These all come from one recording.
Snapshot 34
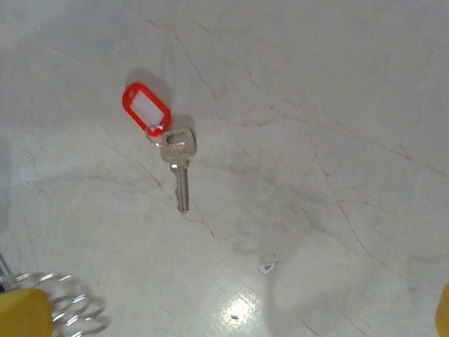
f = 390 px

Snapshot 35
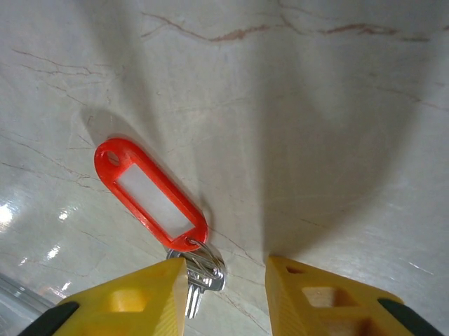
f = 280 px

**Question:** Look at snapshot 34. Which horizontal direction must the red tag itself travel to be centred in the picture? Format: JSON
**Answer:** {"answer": "right"}

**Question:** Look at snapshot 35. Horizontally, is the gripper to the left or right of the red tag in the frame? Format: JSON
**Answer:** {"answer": "right"}

